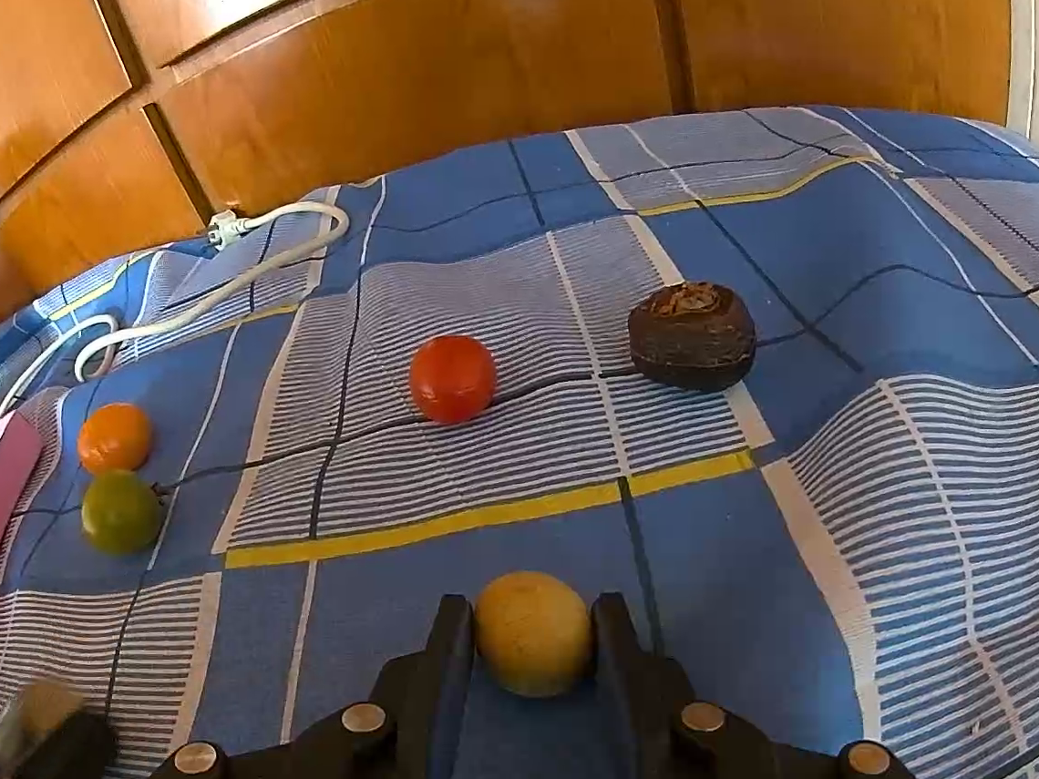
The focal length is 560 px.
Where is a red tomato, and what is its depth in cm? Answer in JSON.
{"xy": [452, 379], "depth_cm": 17.2}
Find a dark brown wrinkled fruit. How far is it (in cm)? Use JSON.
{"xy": [690, 349], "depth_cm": 15.8}
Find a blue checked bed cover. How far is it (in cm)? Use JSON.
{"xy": [952, 507], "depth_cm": 11.1}
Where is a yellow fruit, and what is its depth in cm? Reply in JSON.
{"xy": [534, 631], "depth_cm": 10.6}
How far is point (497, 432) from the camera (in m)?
0.175
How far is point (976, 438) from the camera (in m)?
0.124
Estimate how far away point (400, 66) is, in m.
0.321
